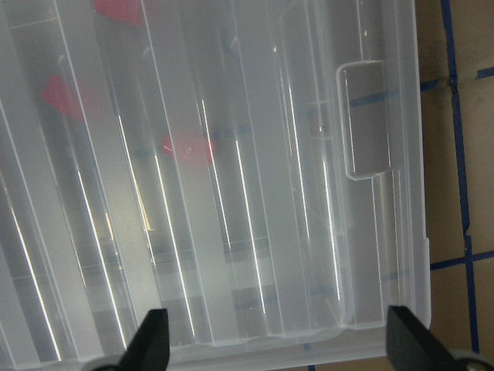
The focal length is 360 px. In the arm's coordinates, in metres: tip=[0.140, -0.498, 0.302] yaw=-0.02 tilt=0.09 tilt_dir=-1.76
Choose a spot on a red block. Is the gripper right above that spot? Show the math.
Red block: pixel (124, 11)
Going straight down, the gripper lands at: (266, 227)
Gap right in the picture ≈ -0.099 m
Gap up in the picture ≈ 0.166 m
Picture right, in the arm's axes = (cos(yaw), sin(yaw)) = (cos(-0.02), sin(-0.02)) = (1.000, -0.020)
Picture up, in the arm's axes = (-sin(yaw), cos(yaw)) = (0.020, 1.000)
Move = gap right × picture right + gap up × picture up = -0.099 × (1.000, -0.020) + 0.166 × (0.020, 1.000) = (-0.096, 0.168) m
Goal = tip + move = (0.140, -0.498) + (-0.096, 0.168) = (0.044, -0.330) m
Length of the move = √((-0.096)² + 0.168²) = 0.193 m
Lined up (within 0.02 m)? 0.193 ≥ 0.02, so no
